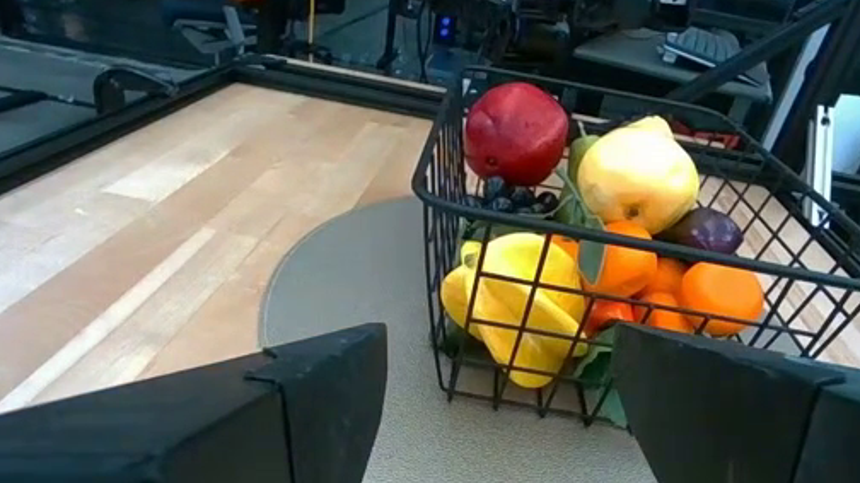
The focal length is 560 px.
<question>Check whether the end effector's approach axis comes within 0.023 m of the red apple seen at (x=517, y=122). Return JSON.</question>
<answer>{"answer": false}</answer>
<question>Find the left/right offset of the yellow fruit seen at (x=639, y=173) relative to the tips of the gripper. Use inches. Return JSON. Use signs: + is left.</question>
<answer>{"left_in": -4.2}</answer>
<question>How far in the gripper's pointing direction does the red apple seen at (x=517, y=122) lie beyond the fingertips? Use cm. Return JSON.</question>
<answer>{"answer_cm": 35.2}</answer>
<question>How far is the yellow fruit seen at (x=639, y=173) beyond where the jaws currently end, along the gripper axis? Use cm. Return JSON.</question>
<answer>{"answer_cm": 25.2}</answer>
